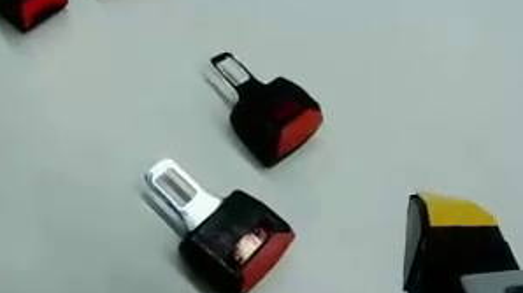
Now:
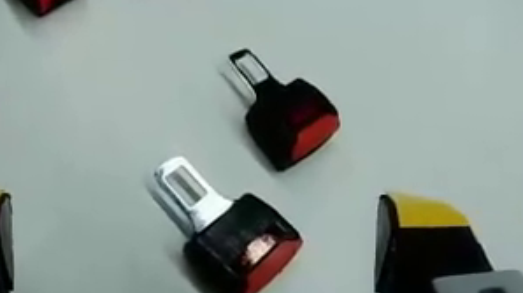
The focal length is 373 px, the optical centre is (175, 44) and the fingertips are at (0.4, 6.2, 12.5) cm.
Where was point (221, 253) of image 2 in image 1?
[216, 249]
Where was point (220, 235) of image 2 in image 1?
[212, 232]
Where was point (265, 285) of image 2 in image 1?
[260, 279]
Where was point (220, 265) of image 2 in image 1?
[215, 262]
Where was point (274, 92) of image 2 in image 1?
[256, 91]
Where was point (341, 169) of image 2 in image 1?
[327, 162]
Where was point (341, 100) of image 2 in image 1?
[322, 96]
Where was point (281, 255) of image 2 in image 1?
[274, 248]
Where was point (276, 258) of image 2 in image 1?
[269, 252]
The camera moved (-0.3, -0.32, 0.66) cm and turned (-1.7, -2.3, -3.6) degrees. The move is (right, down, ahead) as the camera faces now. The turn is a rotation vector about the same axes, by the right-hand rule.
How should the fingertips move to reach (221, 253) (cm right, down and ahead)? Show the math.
In image 1: (216, 249)
Lens distortion: too large to triangulate
Depth by eye ≈ 16.3 cm
Right of the camera ≈ 2.3 cm
Down from the camera ≈ 10.4 cm
Offset = (right, down, depth) - fingertips = (2.3, 10.4, 16.3) - (0.4, 6.2, 12.5) = (1.9, 4.2, 3.8) cm
Would the fingertips close on that exact spot? no
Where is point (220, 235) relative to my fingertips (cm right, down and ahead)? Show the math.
In image 1: (212, 232)
Lens distortion: noticeable, but triangulation still works here
Corrected for the turn = (212, 232) rotated by (1.7, 2.3, 3.6) degrees = (215, 221)
Parallax in y = 221 - 235 = -14 px
Pixels from centre = 221 - 44 = 177 px
Depth = (focal length × move down - pixels from centre × move ahead) / parallax = (373 × (-0.32) - 177 × 0.66) / (-14) = (-119.36 - 116.82) / (-14) = -236.18 / (-14) = 16.9 cm
Right of the camera ≈ 2.3 cm
Down from the camera ≈ 9.6 cm
Offset = (right, down, depth) - fingertips = (2.3, 9.6, 16.9) - (0.4, 6.2, 12.5) = (1.9, 3.4, 4.4) cm
Would the fingertips close on that exact spot? no
